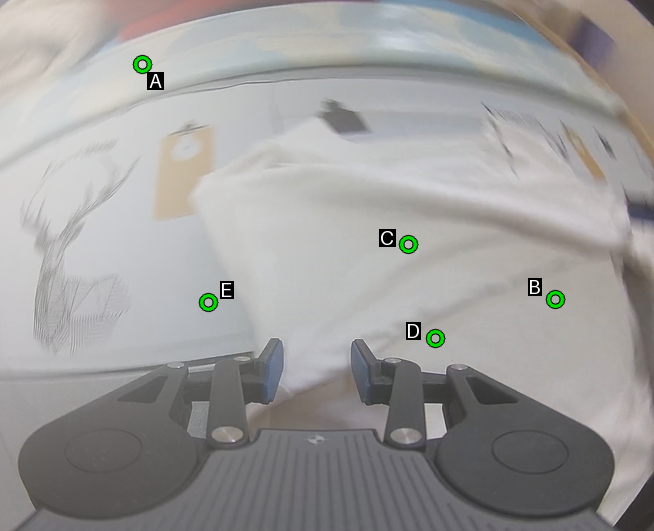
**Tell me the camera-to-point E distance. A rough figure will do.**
I'd say 213 mm.

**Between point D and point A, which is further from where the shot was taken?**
Point A sits farther back.

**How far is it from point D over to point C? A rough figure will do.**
My estimate is 74 mm.

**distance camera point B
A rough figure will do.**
Close to 228 mm.

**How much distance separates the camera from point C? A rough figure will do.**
Maybe 229 mm.

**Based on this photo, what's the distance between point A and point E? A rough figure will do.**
My estimate is 436 mm.

